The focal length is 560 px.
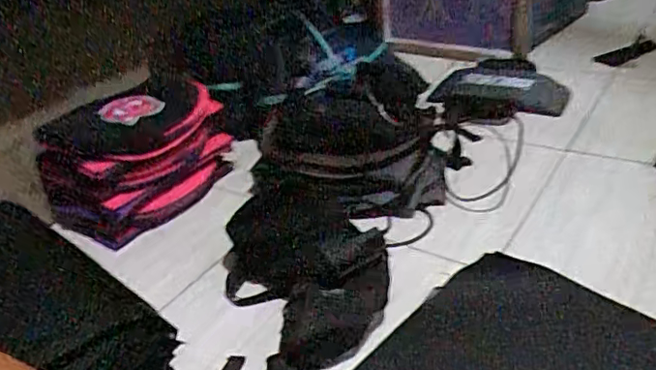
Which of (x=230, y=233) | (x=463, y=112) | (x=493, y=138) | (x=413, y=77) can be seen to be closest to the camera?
(x=230, y=233)

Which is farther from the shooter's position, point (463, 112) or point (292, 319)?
point (463, 112)

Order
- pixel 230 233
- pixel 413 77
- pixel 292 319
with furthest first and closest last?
pixel 413 77 → pixel 230 233 → pixel 292 319

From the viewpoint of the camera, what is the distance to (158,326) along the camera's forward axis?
66.3cm

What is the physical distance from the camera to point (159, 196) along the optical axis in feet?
3.54

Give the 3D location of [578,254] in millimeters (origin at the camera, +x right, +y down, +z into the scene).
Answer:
(439, 121, 978)

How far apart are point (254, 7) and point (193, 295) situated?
0.69 m

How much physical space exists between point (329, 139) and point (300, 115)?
0.09 meters

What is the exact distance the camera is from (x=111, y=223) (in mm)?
1047

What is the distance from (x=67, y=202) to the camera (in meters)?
1.05

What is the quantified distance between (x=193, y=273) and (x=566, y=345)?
578mm

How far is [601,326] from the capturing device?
675 mm

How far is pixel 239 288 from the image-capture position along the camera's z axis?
87.9 centimetres

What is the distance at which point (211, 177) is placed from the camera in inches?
46.28

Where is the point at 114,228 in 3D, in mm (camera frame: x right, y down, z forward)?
(-401, 81, 1047)

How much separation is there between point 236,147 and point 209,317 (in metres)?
0.44

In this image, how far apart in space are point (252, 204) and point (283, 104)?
1.244ft

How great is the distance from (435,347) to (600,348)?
19.5 cm

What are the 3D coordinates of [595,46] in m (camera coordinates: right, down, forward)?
(0.701, -0.364, 1.461)

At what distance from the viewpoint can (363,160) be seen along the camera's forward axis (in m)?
0.99

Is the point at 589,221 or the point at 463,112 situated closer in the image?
the point at 589,221

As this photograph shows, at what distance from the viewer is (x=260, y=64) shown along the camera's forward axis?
1313 millimetres

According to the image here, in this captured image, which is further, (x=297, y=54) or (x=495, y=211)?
(x=297, y=54)
